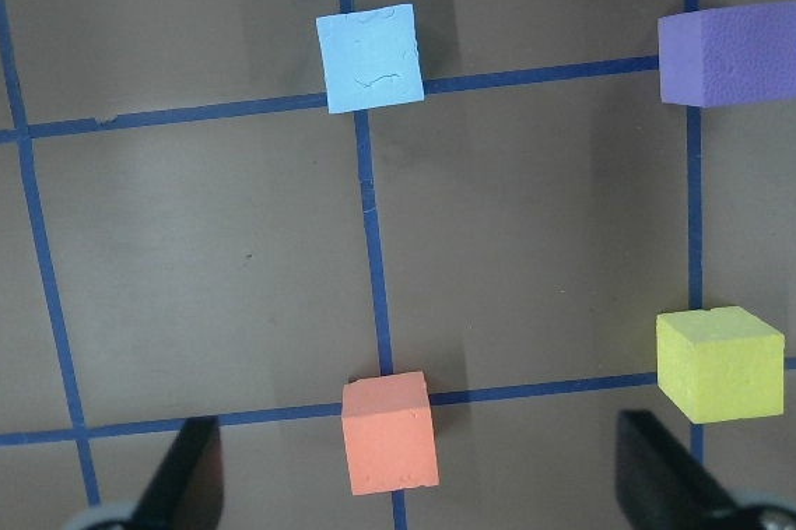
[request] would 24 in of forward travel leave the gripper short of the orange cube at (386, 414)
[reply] Nope
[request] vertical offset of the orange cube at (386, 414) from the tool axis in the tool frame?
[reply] 4.9 in down
